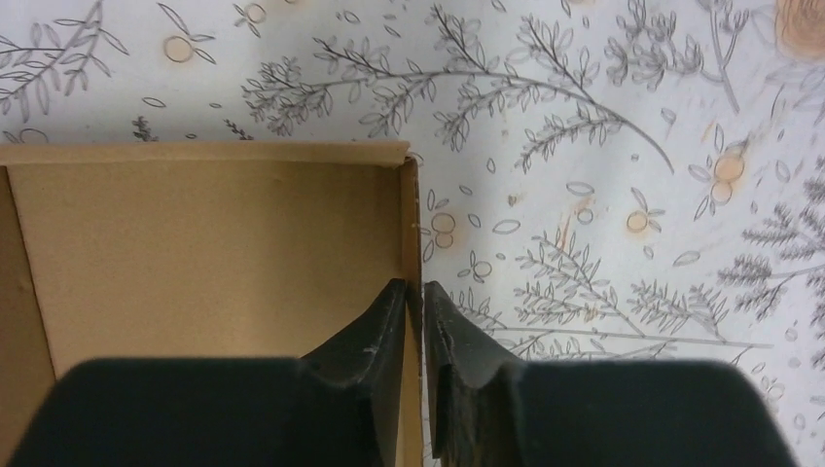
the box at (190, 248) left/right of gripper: Left
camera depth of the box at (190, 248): 5.9 inches
